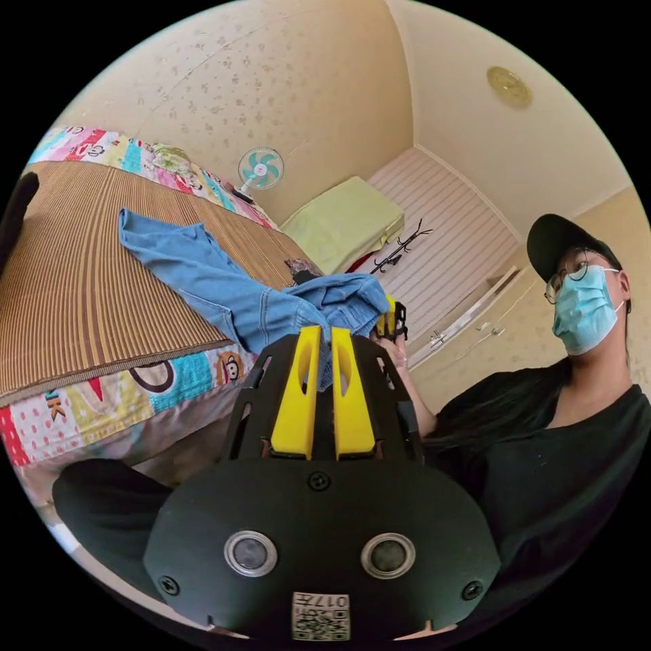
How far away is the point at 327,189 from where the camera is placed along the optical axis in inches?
83.48

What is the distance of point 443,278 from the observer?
2.192 m

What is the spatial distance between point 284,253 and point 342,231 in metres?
1.333

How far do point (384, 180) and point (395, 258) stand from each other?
1.306 metres

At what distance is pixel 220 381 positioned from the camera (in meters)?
0.322

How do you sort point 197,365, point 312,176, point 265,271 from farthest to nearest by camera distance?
point 312,176
point 265,271
point 197,365

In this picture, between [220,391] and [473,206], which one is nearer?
[220,391]

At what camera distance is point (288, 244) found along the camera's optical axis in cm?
127.5

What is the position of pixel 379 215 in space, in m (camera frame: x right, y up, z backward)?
(0.595, 1.411, -2.036)

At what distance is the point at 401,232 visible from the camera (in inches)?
89.07

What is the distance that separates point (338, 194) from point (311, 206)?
0.387m

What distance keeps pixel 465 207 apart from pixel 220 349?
10.646 feet

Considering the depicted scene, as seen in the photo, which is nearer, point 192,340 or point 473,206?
point 192,340

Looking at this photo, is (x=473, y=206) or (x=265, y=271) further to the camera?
(x=473, y=206)

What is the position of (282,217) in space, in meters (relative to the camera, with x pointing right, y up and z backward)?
(-0.606, 1.452, -2.127)

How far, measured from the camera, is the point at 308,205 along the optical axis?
2150 mm

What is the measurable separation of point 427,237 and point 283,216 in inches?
74.85

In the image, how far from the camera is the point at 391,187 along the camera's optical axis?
221.4 centimetres

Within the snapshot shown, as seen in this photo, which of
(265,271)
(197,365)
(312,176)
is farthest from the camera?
(312,176)

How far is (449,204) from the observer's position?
203.6cm

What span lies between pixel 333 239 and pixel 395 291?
1.022 metres

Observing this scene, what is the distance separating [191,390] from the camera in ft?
0.871

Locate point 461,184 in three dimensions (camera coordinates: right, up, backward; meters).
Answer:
(1.953, 2.206, -1.927)
